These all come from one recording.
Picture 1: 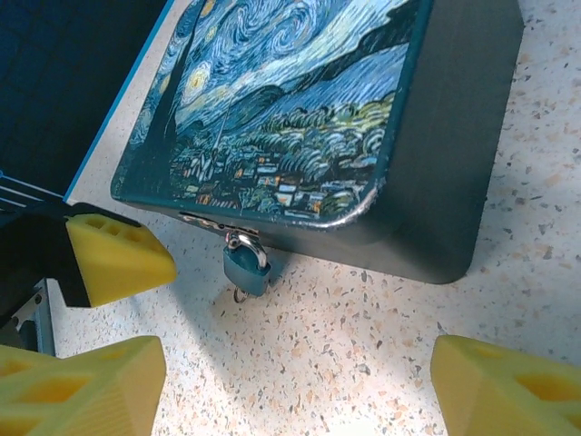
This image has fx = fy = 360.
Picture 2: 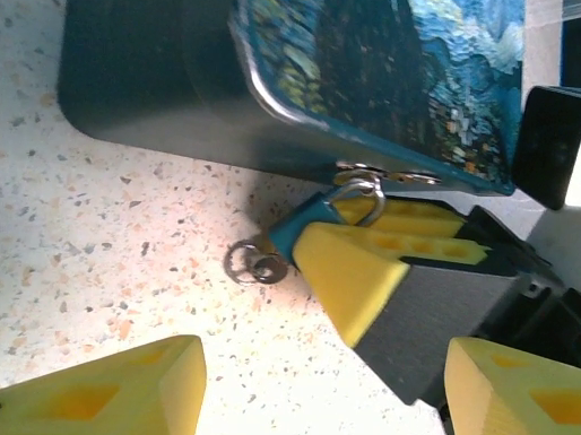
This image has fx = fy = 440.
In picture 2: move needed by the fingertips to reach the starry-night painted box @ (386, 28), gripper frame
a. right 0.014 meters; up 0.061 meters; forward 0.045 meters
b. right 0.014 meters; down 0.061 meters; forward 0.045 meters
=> a.
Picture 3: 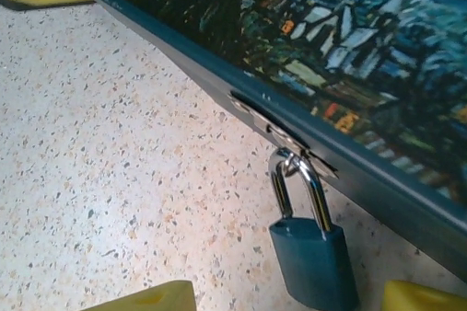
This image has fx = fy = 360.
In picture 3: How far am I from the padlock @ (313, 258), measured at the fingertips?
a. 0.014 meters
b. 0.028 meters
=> a.
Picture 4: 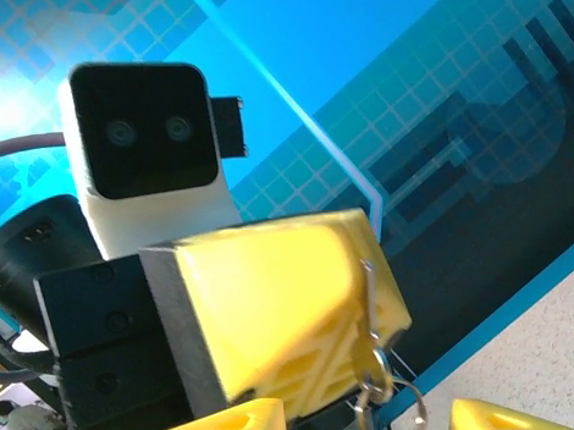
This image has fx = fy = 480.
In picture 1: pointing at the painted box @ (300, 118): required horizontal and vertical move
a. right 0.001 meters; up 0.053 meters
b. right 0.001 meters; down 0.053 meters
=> a.
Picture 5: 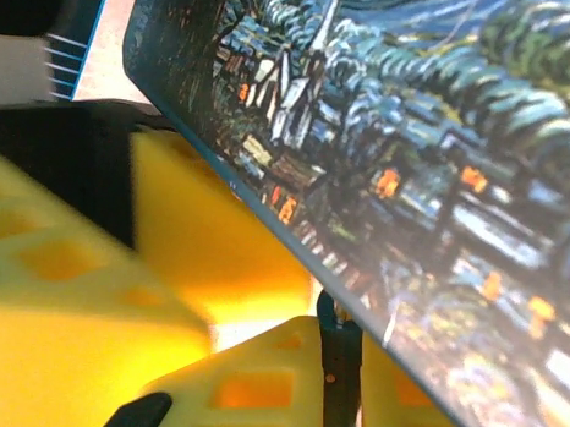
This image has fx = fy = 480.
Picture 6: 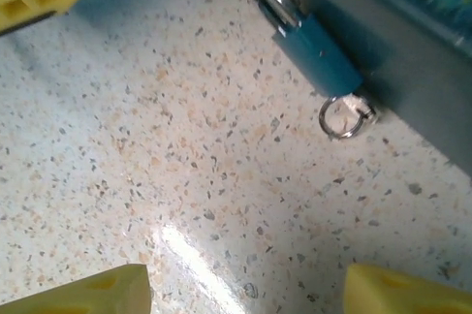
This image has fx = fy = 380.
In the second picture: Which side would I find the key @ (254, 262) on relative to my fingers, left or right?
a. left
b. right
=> a.
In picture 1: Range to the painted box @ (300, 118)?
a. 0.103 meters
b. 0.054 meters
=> a.
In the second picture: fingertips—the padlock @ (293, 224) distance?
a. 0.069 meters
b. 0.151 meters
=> a.
